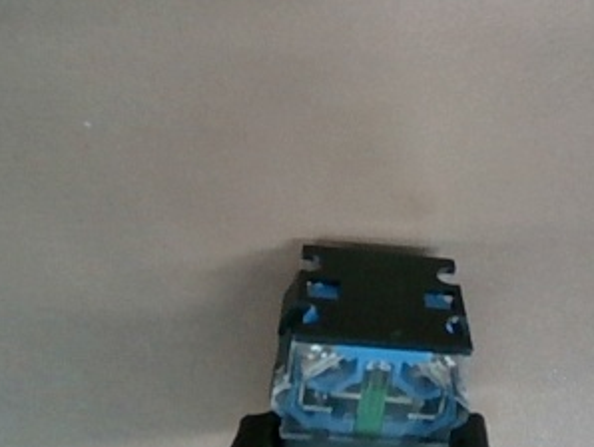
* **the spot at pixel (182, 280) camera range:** 0.170 m
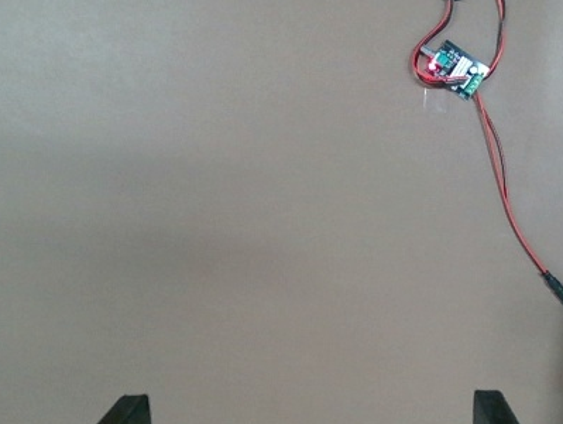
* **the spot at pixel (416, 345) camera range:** 0.547 m
